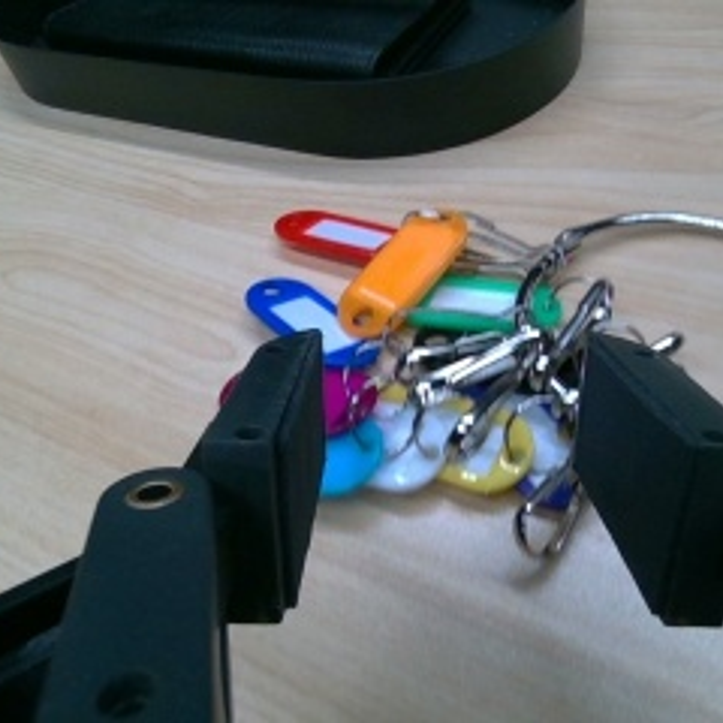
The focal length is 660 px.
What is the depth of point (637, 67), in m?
0.257
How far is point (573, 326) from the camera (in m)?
0.163
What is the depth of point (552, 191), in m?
0.216
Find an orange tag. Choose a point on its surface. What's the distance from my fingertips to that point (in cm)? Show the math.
Where the fingertips would meet: pixel (451, 399), depth ≈ 11.2 cm
Orange tag: pixel (411, 263), depth ≈ 18.3 cm
Ahead = object depth − fingertip depth = 18.3 − 11.2 = 7.1 cm
Right of the fingertips ≈ -0.6 cm
Down from the fingertips ≈ -3.4 cm
Distance = √(ahead² + right² + down²) = √(7.1² + (-0.6)² + (-3.4)²) = 7.9 cm
